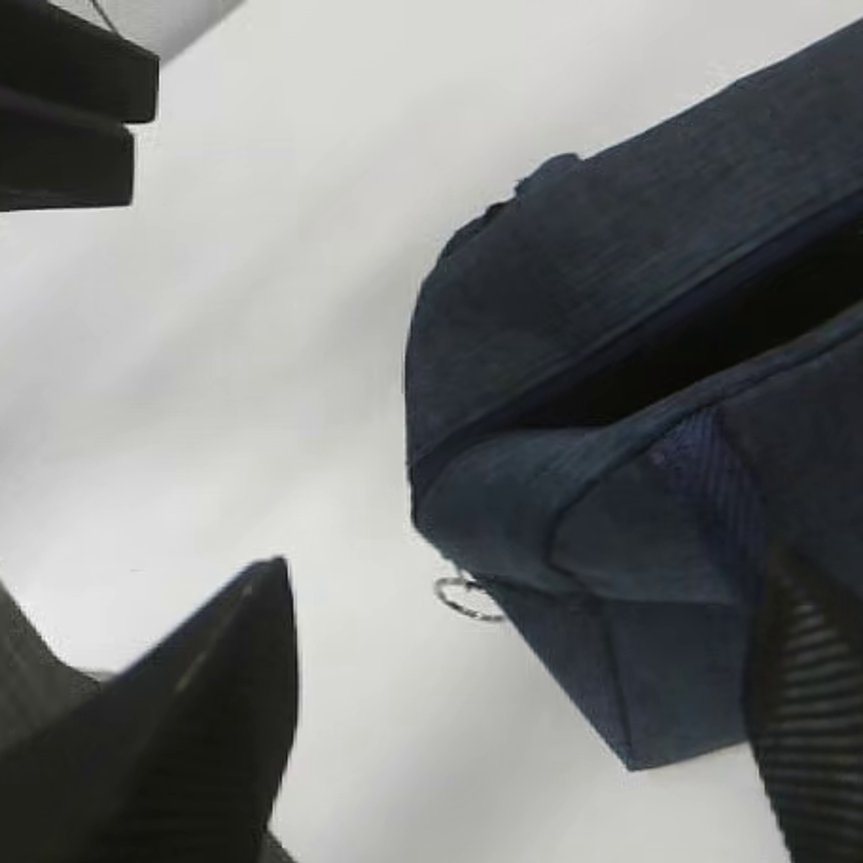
Q: Please estimate how far the bag at (809, 362) lies ahead of the gripper tips along its pointing axis. I need it in centimetres. Leave out the unit.
A: 8.4
Q: Which way should the end effector shift to line up with the bag at (809, 362), left or right?
A: right
